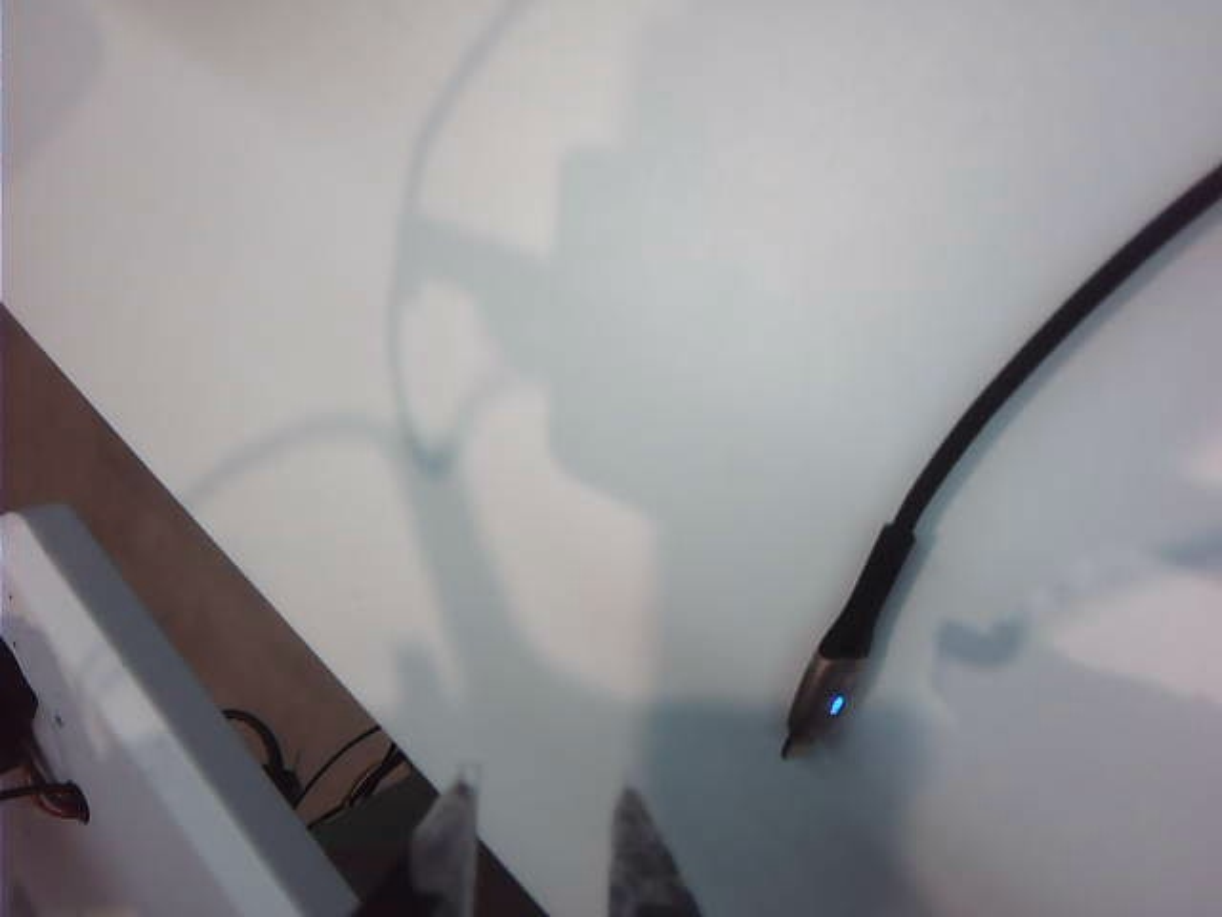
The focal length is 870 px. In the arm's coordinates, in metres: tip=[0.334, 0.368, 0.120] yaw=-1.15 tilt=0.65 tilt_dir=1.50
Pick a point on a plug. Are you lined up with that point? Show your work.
Plug: at (841, 669)
Spot straight below the gripper: (823, 565)
Offset right in the picture ≈ 0.007 m
Offset up in the picture ≈ -0.016 m
Picture right, in the arm's axes = (cos(yaw), sin(yaw)) = (cos(-1.15), sin(-1.15)) = (0.408, -0.913)
Picture up, in the arm's axes = (-sin(yaw), cos(yaw)) = (0.913, 0.408)
Move = offset right · picture right + offset up · picture up = 0.007 · (0.408, -0.913) + (-0.016) · (0.913, 0.408) = (-0.012, -0.013) m
Goal = tip + move = (0.334, 0.368) + (-0.012, -0.013) = (0.322, 0.355) m
Length of the move = √((-0.012)² + (-0.013)²) = 0.018 m
Lined up (within 0.02 m)? 0.018 < 0.02, so yes
